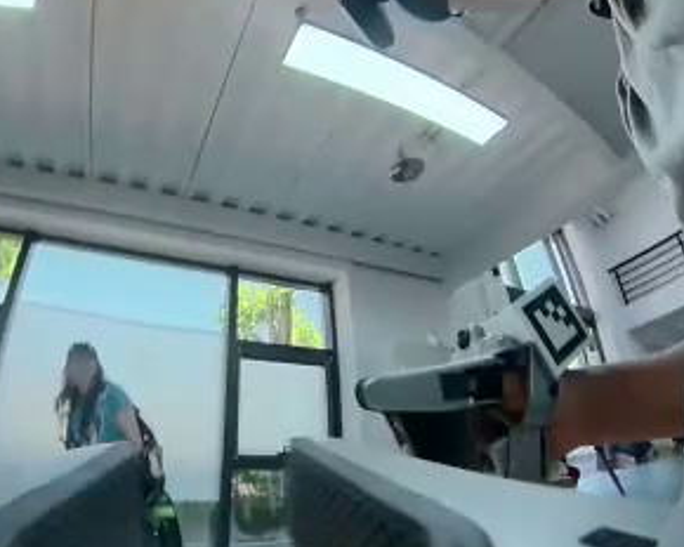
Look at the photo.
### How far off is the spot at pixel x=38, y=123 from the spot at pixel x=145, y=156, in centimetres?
72.3 centimetres

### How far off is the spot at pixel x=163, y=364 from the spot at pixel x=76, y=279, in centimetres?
93.8 centimetres

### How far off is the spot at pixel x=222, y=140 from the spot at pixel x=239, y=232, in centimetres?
78.7 centimetres

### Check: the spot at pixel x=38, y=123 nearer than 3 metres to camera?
Yes

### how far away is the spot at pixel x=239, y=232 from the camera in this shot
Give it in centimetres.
262.4 centimetres

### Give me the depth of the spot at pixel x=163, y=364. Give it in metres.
2.276 metres

